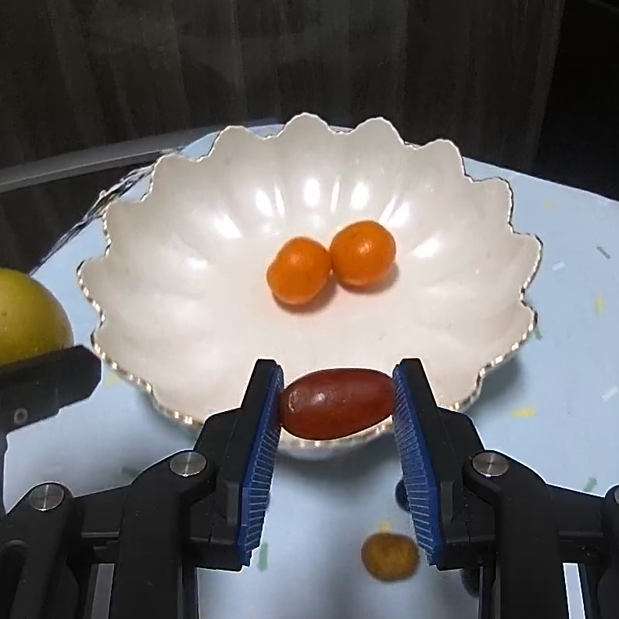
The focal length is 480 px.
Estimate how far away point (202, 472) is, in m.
0.075
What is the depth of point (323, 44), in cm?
58.3
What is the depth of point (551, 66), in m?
0.621
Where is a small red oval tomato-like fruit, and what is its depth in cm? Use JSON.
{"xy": [336, 402], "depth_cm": 11.0}
